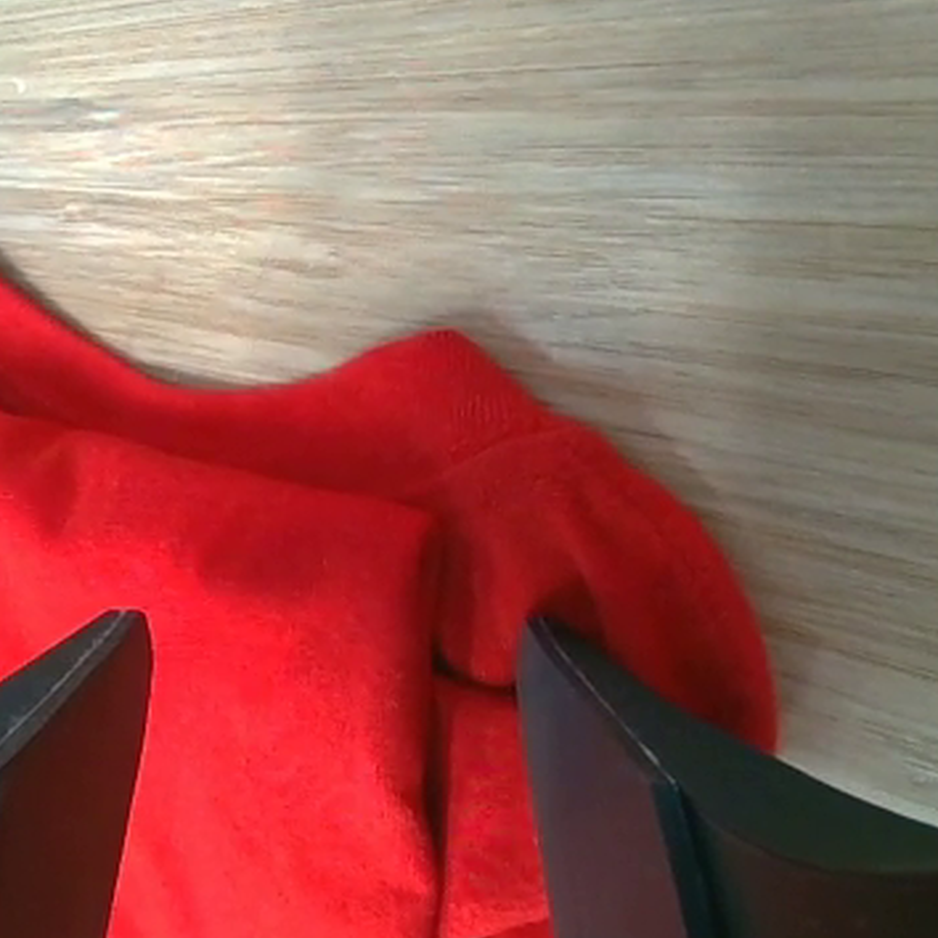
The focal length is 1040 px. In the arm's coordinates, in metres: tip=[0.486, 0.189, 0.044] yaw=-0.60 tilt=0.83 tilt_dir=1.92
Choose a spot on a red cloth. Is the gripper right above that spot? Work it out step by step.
Red cloth: at (337, 544)
Where the gripper would land: (333, 631)
Offset right in the image ≈ -0.004 m
Offset up in the image ≈ 0.011 m
Image right, in the arm's axes = (cos(yaw), sin(yaw)) = (cos(-0.60), sin(-0.60)) = (0.825, -0.565)
Image up, in the arm's axes = (-sin(yaw), cos(yaw)) = (0.565, 0.825)
Move = offset right * image right + offset up * image up = -0.004 * (0.825, -0.565) + 0.011 * (0.565, 0.825) = (0.003, 0.011) m
Target = tip + move = (0.486, 0.189) + (0.003, 0.011) = (0.489, 0.200) m
Length of the move = sqrt(0.003^2 + 0.011^2) = 0.011 m
Lined up (within 0.02 m)? 0.011 < 0.02, so yes
